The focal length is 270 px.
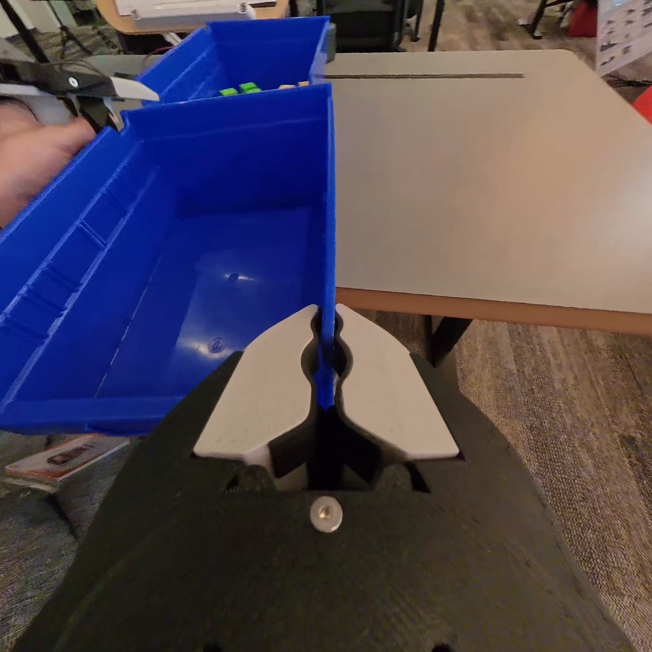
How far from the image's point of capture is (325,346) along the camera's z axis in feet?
0.396

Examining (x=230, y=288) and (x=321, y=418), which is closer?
(x=321, y=418)

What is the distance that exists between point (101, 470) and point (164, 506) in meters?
0.453

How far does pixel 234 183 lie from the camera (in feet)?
1.054

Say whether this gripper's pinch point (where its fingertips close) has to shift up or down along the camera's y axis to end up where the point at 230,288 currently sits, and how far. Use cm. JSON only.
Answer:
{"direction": "up", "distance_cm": 2.7}

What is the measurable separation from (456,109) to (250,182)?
406 mm

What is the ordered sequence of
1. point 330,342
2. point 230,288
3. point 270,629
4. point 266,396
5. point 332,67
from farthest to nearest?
point 332,67
point 230,288
point 330,342
point 266,396
point 270,629

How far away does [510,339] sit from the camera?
3.406 ft

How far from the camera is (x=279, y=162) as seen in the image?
0.306m

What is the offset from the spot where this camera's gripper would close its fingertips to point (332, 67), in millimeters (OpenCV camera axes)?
(15, -582, 479)

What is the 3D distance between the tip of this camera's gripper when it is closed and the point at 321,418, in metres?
0.060

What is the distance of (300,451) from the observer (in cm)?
7.2

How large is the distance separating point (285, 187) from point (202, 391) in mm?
309

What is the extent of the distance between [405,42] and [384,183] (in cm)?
423.1

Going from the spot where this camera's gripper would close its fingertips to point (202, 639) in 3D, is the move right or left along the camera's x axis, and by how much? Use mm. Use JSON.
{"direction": "left", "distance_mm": 16}

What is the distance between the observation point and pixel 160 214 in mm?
299

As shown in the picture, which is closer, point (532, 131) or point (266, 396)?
point (266, 396)

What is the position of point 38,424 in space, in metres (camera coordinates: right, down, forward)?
(-0.155, 0.053, 0.148)

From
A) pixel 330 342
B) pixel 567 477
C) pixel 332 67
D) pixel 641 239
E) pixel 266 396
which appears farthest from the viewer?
pixel 567 477

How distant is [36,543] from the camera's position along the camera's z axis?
11.28 inches

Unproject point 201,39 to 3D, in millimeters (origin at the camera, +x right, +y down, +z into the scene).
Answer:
(-201, -462, 441)

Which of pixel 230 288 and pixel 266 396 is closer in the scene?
pixel 266 396

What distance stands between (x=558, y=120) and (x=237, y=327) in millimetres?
588

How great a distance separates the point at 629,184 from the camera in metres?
0.336

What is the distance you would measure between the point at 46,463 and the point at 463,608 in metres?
0.479

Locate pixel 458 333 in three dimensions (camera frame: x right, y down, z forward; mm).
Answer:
(443, 27, 914)

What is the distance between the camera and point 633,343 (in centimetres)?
100.7
